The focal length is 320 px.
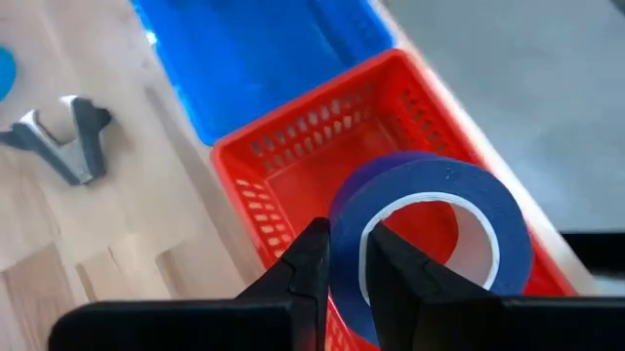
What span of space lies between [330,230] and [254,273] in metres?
0.117

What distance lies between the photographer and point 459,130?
0.151 meters

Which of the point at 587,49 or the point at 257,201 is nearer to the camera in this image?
the point at 257,201

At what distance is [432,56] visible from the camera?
1.070 m

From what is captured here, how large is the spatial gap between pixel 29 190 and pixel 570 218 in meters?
1.206

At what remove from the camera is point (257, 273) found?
19.5 cm

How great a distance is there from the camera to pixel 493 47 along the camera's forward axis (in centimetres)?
107.4

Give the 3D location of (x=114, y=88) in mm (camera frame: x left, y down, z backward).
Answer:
(147, -63, -225)

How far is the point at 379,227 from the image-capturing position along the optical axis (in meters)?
0.094

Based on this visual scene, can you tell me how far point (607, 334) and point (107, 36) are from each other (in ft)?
0.989

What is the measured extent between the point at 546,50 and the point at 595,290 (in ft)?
3.906

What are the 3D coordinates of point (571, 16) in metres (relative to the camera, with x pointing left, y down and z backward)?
(-0.900, -0.572, -1.118)

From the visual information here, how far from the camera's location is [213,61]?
22.3 cm

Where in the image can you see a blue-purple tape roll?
(459, 190)

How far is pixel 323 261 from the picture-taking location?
7.5 centimetres

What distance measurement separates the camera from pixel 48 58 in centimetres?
23.2

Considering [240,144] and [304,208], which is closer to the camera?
[240,144]

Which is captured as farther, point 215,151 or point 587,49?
point 587,49
